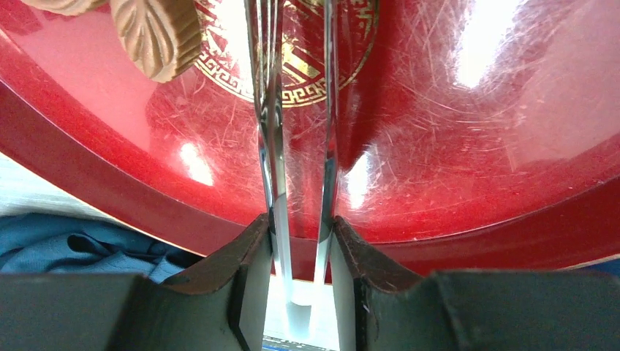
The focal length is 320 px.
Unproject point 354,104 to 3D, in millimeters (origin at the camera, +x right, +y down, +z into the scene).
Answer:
(18, -28, 119)

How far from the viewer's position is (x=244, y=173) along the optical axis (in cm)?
16.7

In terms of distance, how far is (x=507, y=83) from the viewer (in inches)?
3.94

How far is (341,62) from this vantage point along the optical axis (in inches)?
4.16

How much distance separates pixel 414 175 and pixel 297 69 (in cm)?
7.0

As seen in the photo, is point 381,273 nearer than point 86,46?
Yes

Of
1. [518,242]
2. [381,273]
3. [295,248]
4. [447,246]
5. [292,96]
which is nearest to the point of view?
[381,273]

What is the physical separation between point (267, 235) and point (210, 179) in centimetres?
7.6

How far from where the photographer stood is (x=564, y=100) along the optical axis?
10.1 centimetres

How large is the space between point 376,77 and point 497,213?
0.092 meters

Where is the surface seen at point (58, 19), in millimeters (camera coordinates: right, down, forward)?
(-92, -60, 117)

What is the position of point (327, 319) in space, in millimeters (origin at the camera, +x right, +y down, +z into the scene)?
(24, 152, 341)

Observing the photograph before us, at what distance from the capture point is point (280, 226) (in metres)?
0.133

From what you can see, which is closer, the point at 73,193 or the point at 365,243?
the point at 365,243

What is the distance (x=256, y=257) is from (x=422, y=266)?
11.4 centimetres

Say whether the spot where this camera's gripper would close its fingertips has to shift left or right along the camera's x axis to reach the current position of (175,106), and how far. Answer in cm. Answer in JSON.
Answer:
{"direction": "left", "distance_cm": 5.5}

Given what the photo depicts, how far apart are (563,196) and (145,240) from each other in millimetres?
276

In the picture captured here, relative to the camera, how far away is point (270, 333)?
0.442 metres

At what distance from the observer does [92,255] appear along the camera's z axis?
261 millimetres

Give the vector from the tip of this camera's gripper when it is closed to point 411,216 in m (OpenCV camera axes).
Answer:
(0.057, 0.001, 0.014)

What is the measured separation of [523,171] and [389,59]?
0.074 metres

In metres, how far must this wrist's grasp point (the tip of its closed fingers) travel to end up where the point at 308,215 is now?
0.032

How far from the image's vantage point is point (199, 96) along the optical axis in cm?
13.2

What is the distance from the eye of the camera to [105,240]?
258 mm

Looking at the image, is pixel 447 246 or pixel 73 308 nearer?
pixel 73 308

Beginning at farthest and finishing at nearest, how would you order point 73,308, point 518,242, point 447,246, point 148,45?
point 447,246, point 518,242, point 148,45, point 73,308

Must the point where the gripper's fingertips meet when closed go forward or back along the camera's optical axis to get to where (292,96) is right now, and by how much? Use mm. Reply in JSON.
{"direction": "back", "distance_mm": 29}
